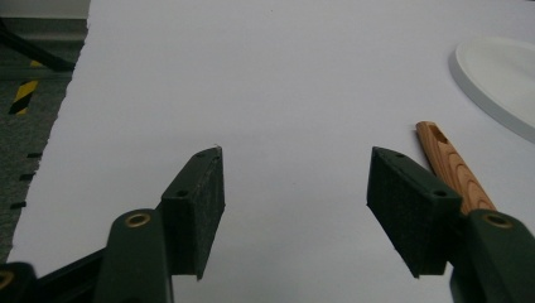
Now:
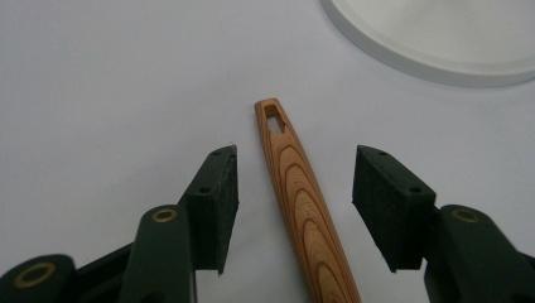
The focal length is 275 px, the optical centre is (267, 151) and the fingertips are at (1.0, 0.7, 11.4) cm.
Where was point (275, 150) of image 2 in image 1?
[444, 153]
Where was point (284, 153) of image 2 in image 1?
[452, 156]
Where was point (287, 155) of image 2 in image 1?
[454, 158]
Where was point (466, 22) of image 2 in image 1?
out of view
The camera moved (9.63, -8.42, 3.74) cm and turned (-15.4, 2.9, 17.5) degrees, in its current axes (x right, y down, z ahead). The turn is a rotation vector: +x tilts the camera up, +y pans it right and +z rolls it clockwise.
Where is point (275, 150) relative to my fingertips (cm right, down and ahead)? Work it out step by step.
In image 1: (444, 153)
Lens distortion: small
Without the rotation = (444, 153) rotated by (15.4, -2.9, -17.5) degrees = (416, 26)
Disparity in x = 416 - 275 = 141 px
Pixels from centre = 416 - 267 = 149 px
Depth = (focal length * move right - pixels from centre * move ahead) / disparity = (275 * 9.63 - 149 * 3.74) / 141 = (2648.25 - 557.26) / 141 = 2090.99 / 141 = 14.8 cm
Right of the camera = (x - centre x) * depth / focal length = (275 - 267) * 14.8 / 275 = 0.4 cm
Down from the camera = (y - centre y) * depth / focal length = (150 - 151) * 14.8 / 275 = -0.1 cm
Offset = (right, down, depth) - fingertips = (0.4, -0.1, 14.8) - (1.0, 0.7, 11.4) = (-0.6, -0.8, 3.4) cm
Would closing now pinch that exact spot? no
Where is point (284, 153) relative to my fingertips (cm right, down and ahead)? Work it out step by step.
In image 1: (452, 156)
Lens distortion: small
Without the rotation = (452, 156) rotated by (15.4, -2.9, -17.5) degrees = (424, 26)
Disparity in x = 424 - 284 = 140 px
Pixels from centre = 424 - 267 = 157 px
Depth = (focal length * move right - pixels from centre * move ahead) / disparity = (275 * 9.63 - 157 * 3.74) / 140 = (2648.25 - 587.18) / 140 = 2061.07 / 140 = 14.7 cm
Right of the camera = (x - centre x) * depth / focal length = (284 - 267) * 14.7 / 275 = 0.9 cm
Down from the camera = (y - centre y) * depth / focal length = (153 - 151) * 14.7 / 275 = 0.1 cm
Offset = (right, down, depth) - fingertips = (0.9, 0.1, 14.7) - (1.0, 0.7, 11.4) = (-0.1, -0.6, 3.3) cm
Would closing now pinch that exact spot? no
